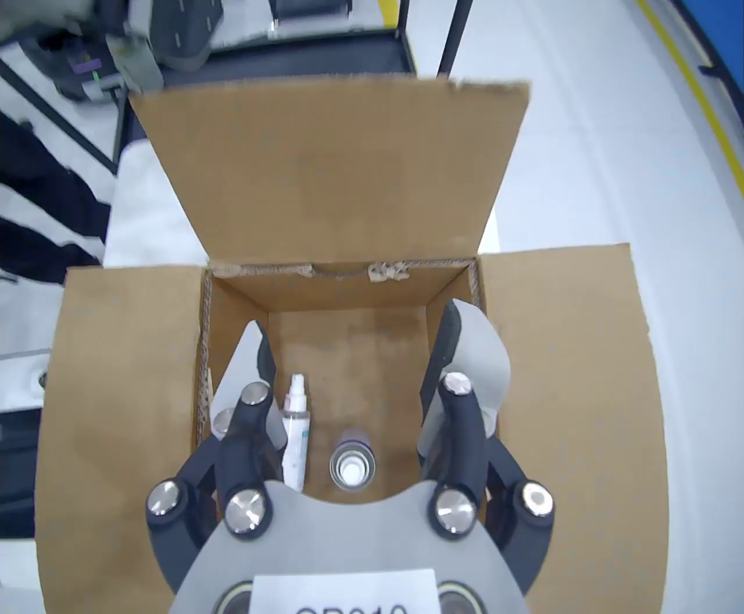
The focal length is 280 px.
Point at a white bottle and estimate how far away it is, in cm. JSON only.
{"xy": [295, 416], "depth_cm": 32.5}
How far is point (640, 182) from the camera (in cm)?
110.6
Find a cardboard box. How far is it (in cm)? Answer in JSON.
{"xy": [298, 184], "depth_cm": 17.9}
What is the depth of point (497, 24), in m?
1.228
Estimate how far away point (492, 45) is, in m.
1.202
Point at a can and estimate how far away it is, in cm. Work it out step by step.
Location: (352, 459)
Opposite edges: (330, 459), (374, 459)
Size in pixels = 374 - 330 = 44 px
Actual size ~ 4.0 cm
Depth = focal length * actual size / size in pixels = 280 * 4.0 / 44 = 25.5 cm
